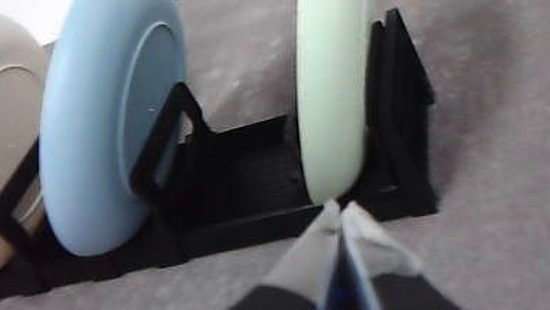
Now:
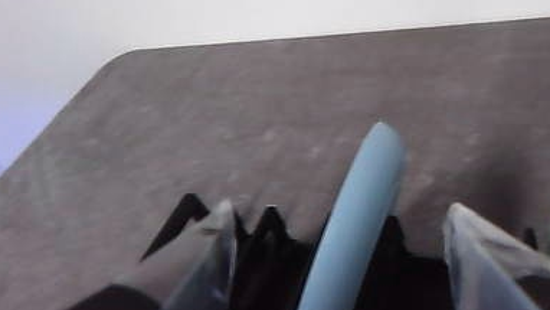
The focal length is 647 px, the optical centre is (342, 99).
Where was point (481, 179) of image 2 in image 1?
[284, 67]
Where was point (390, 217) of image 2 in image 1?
[178, 83]
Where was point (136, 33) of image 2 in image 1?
out of view
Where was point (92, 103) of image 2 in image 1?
out of view
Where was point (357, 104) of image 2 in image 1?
hidden
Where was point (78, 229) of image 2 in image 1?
out of view
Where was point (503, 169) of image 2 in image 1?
hidden
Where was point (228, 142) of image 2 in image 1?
hidden
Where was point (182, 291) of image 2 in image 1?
on the gripper
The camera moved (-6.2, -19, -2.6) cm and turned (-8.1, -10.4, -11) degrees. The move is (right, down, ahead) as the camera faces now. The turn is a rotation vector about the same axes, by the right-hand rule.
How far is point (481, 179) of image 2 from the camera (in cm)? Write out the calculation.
Match in image 1: (284, 67)
Lens distortion: small
Without the rotation = (284, 67) rotated by (8.1, 10.4, 11) degrees = (418, -25)
Parallax in y = -25 - 179 = -204 px
Pixels from centre = -25 - 99 = -124 px
Depth = (focal length * move down - pixels from centre * move ahead) / parallax = (647 * (-19) - (-124) * (-2.6)) / (-204) = (-12293 - 322.4) / (-204) = -12615.4 / (-204) = 61.8 cm
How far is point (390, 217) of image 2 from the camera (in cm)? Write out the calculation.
Match in image 1: (178, 83)
Lens distortion: small
Without the rotation = (178, 83) rotated by (8.1, 10.4, 11) degrees = (311, -27)
Parallax in y = -27 - 217 = -244 px
Pixels from centre = -27 - 99 = -126 px
Depth = (focal length * move down - pixels from centre * move ahead) / parallax = (647 * (-19) - (-126) * (-2.6)) / (-244) = (-12293 - 327.6) / (-244) = -12620.6 / (-244) = 51.7 cm
